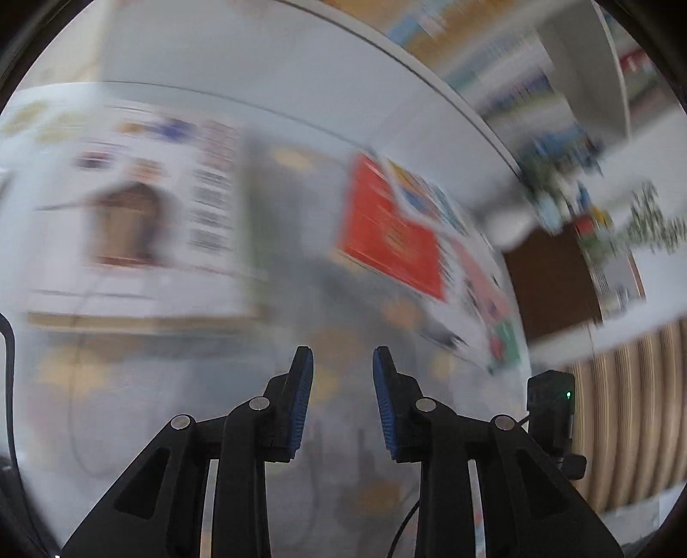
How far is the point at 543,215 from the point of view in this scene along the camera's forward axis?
1.456 ft

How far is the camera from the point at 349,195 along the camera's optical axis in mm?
334

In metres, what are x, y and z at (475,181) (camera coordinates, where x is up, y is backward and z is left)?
(0.238, -0.512, -0.307)

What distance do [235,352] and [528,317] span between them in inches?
27.63

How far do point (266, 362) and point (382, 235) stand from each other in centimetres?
22.3

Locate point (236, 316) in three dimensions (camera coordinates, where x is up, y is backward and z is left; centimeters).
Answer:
(-1.9, -15.9, 6.6)

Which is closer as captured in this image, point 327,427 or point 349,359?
point 327,427

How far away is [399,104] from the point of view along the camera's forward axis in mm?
330

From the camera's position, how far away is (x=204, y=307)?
0.144 metres

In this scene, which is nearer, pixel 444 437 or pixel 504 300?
pixel 444 437

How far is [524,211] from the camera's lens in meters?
0.496

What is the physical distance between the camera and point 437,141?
405 millimetres

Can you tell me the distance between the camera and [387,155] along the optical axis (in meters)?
0.435

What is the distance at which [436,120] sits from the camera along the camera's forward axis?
14.20 inches

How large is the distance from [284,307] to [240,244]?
69 millimetres

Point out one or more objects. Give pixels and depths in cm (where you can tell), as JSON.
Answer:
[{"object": "white storybook", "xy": [142, 214]}, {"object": "white bookshelf", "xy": [536, 86]}, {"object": "red book", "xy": [390, 240], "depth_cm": 34.3}]

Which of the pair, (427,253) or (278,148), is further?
(427,253)

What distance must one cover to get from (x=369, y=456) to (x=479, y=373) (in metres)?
0.248
